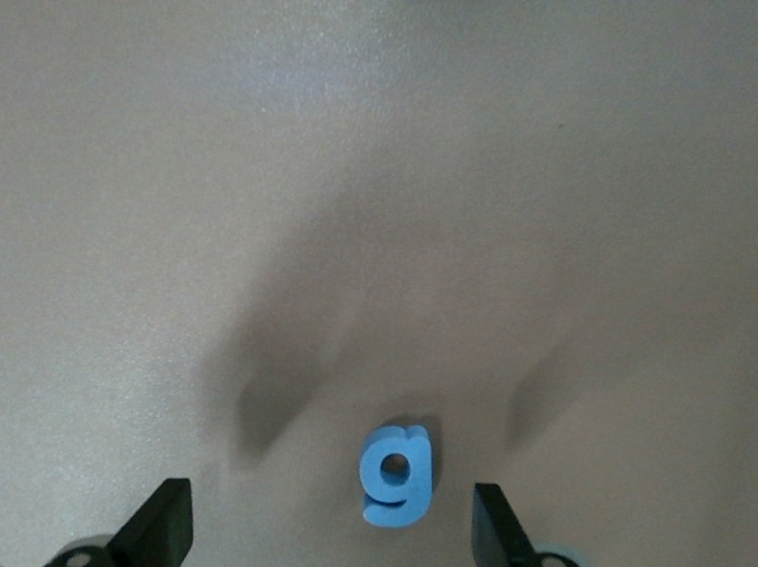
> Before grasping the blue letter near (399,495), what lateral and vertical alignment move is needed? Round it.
Right 0.02 m; up 0.00 m.
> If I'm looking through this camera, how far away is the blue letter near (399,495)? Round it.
About 0.17 m.
